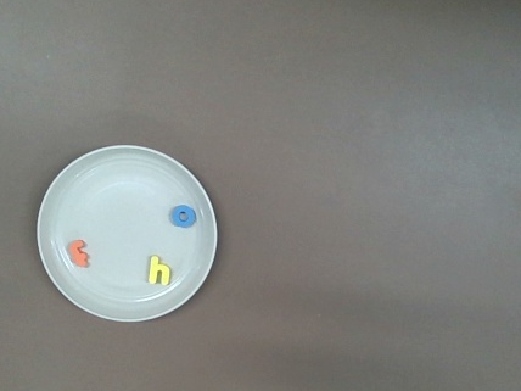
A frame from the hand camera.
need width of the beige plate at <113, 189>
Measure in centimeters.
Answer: 20.0cm wide.
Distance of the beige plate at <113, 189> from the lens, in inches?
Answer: Maybe 20.9in.
